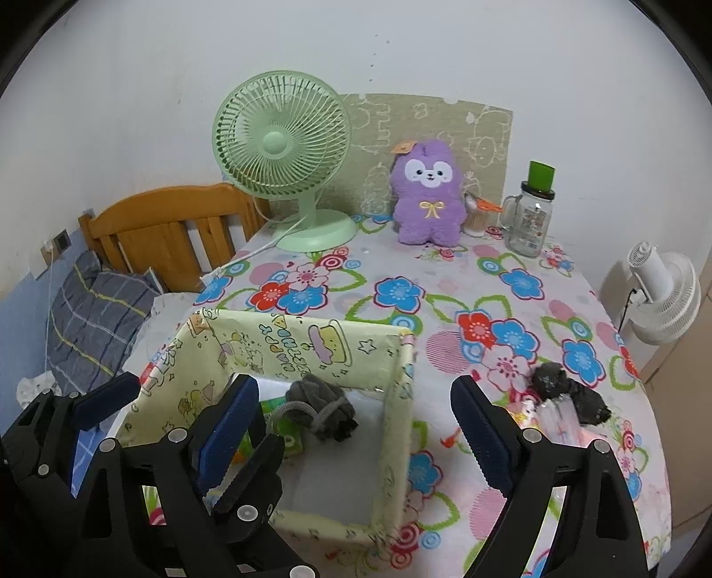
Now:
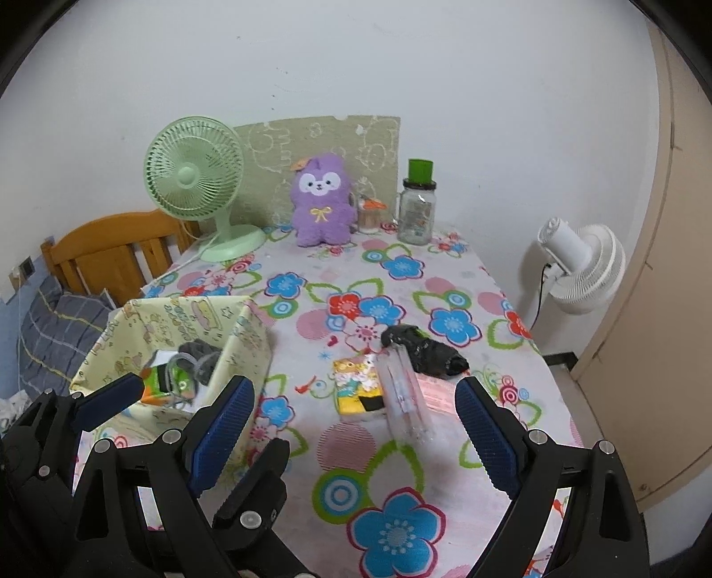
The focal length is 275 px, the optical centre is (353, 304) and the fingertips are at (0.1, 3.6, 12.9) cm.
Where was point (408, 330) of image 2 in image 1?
[562, 372]
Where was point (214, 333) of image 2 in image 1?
[336, 368]
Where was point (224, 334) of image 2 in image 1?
[352, 371]
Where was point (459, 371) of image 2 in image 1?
[603, 420]
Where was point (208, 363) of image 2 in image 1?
[335, 415]
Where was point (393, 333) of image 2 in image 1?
[548, 376]
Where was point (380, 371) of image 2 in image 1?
[543, 425]
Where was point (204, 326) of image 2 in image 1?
[324, 358]
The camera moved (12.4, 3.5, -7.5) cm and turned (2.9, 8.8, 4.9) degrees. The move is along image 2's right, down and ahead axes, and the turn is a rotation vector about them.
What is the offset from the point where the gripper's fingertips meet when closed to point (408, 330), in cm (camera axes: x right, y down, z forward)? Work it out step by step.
Match in image 1: (562, 372)
Lens distortion: too large to triangulate
Estimated depth ≈ 32.8 cm
Right of the camera = (x − centre x) × depth ÷ focal length = (408 − 353) × 32.8 ÷ 275 = 6.6 cm
Down from the camera = (y − centre y) × depth ÷ focal length = (330 − 304) × 32.8 ÷ 275 = 3.1 cm
From the fingertips = (right, down, depth) − fingertips = (6.6, 3.1, 32.8) − (0.1, 3.6, 12.9) = (6.5, -0.5, 19.9) cm
Between the fingers? no
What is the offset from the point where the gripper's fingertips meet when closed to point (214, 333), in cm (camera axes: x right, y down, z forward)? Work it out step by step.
Match in image 1: (336, 368)
Lens distortion: too large to triangulate
Estimated depth ≈ 30.4 cm
Right of the camera ≈ -17.1 cm
Down from the camera ≈ 3.5 cm
From the fingertips = (right, down, depth) − fingertips = (-17.1, 3.5, 30.4) − (0.1, 3.6, 12.9) = (-17.2, -0.1, 17.5) cm
Between the fingers? no
